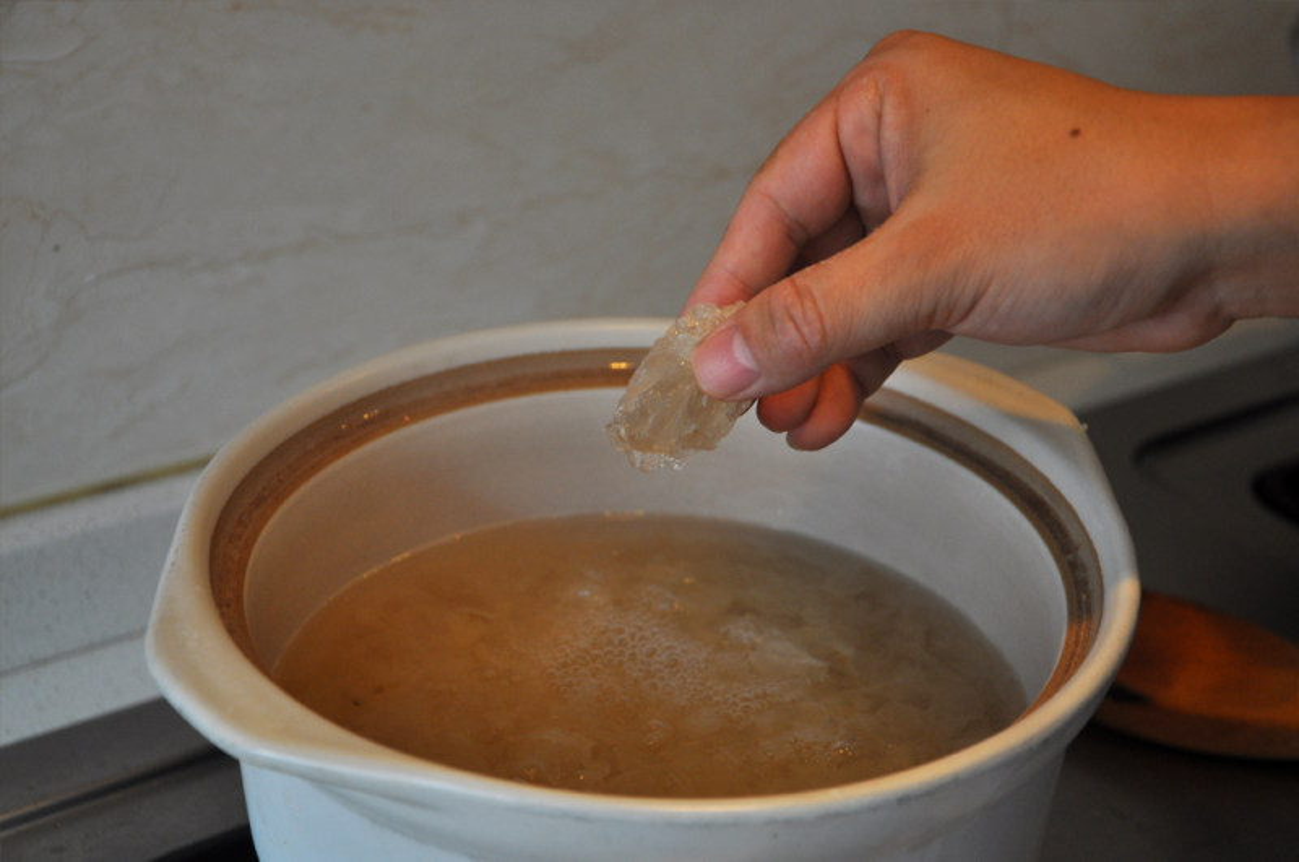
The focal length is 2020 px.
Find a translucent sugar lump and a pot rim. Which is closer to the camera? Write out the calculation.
Translucent sugar lump: pixel (673, 398), depth ≈ 54.8 cm
Pot rim: pixel (390, 773), depth ≈ 43.5 cm
Depths: 43.5 < 54.8
Closer: pot rim
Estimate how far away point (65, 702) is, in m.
0.698
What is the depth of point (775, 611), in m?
0.590
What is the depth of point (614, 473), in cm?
62.7
